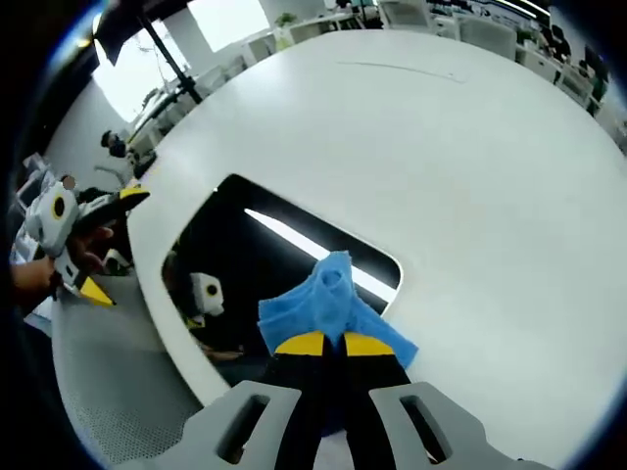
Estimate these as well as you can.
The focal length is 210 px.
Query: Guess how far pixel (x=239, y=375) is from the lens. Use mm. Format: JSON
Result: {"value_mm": 129}
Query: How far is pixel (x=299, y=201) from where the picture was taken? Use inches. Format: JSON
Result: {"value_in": 7.4}
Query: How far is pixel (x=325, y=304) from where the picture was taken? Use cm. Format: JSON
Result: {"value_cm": 11.0}
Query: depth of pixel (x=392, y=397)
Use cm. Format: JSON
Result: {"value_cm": 5.0}
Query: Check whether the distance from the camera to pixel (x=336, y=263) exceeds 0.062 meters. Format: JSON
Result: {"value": true}
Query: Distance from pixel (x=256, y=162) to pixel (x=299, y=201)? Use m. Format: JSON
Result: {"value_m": 0.098}
